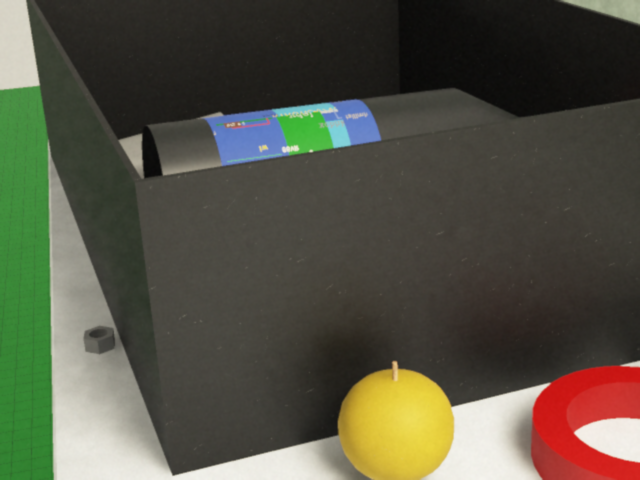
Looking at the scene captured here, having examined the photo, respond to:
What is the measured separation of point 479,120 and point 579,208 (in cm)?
17.7

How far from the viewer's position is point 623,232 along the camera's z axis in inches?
23.93

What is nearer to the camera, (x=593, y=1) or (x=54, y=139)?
(x=54, y=139)

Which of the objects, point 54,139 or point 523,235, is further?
point 54,139

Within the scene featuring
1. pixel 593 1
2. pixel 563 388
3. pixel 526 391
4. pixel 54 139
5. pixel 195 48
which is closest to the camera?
pixel 563 388

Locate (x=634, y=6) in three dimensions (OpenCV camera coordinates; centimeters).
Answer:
(133.3, -99.0, 439.9)

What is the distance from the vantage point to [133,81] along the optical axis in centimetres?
108.2

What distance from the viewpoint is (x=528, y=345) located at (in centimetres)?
61.5

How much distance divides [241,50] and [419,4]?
195 millimetres

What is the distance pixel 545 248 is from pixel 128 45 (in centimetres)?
61.1

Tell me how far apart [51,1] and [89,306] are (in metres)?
0.403

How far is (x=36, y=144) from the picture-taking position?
4.195 metres

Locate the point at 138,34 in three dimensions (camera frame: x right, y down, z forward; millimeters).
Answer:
(-187, -211, 1067)

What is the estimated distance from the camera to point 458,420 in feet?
1.966

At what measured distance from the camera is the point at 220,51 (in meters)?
1.102

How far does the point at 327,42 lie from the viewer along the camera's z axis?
1.139 m

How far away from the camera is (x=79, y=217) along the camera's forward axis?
86.3 centimetres
